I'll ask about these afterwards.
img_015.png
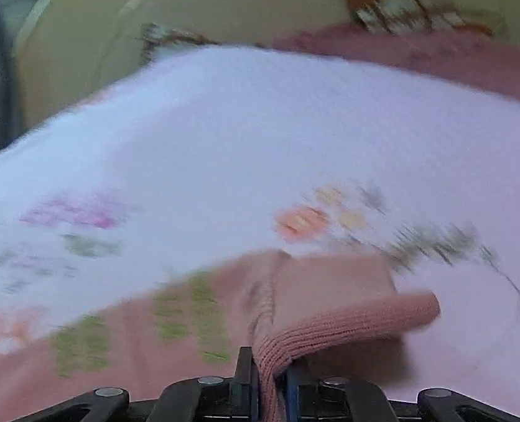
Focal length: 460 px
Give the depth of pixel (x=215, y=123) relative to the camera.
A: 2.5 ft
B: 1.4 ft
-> B
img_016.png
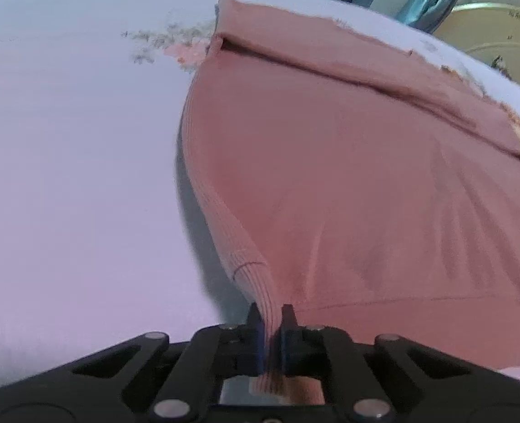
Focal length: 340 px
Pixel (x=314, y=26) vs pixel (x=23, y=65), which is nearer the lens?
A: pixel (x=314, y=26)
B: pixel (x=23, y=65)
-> B
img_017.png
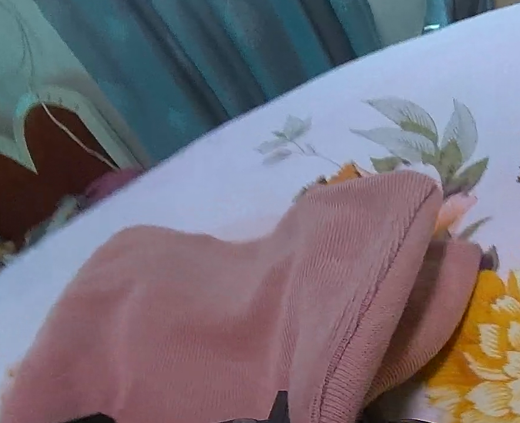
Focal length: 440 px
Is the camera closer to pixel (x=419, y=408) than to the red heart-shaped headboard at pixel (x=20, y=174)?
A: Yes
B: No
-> A
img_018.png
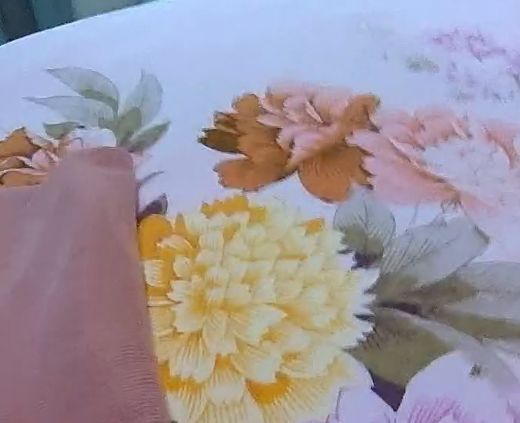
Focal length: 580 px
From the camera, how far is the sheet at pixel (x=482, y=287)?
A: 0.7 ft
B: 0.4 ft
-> A
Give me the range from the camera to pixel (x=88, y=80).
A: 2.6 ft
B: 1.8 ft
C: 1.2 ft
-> C
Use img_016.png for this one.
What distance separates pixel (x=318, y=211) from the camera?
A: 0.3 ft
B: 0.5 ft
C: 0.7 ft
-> C
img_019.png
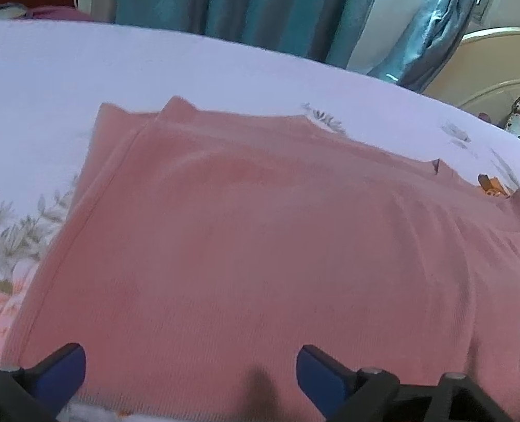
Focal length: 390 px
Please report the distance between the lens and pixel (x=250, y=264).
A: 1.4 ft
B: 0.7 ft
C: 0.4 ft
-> B
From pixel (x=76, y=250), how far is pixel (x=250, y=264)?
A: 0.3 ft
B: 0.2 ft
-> A
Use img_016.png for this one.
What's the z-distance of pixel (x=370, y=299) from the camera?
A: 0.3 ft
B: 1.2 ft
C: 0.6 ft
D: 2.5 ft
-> C
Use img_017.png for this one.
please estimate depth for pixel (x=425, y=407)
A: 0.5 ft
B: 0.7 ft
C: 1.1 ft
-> A
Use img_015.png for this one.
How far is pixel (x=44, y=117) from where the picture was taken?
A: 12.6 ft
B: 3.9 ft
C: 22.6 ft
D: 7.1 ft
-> B
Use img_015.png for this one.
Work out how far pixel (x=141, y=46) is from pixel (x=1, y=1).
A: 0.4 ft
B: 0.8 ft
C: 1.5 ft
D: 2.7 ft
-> C
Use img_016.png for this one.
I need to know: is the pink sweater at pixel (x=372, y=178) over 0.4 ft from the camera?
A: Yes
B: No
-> A
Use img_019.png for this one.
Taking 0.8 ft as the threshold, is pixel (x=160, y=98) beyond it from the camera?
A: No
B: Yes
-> B
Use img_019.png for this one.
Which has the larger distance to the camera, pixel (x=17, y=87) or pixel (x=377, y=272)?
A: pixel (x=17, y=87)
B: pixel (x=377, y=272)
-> A
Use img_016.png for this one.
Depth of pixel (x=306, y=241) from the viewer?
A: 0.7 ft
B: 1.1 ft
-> A
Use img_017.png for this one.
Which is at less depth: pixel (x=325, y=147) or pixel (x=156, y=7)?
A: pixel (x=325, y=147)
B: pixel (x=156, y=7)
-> A
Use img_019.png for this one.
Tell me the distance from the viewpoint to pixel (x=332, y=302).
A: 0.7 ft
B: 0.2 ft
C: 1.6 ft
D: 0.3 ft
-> A
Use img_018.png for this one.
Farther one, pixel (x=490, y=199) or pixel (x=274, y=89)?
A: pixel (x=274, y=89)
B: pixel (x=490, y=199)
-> A
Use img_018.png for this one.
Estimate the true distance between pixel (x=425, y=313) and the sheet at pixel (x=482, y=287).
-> 0.1 ft
